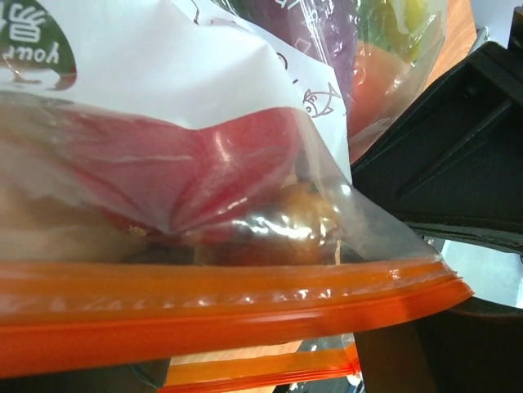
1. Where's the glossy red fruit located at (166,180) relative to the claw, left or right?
Going by the photo, left.
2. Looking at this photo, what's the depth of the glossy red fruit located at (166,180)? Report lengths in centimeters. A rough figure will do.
About 9 centimeters from the camera.
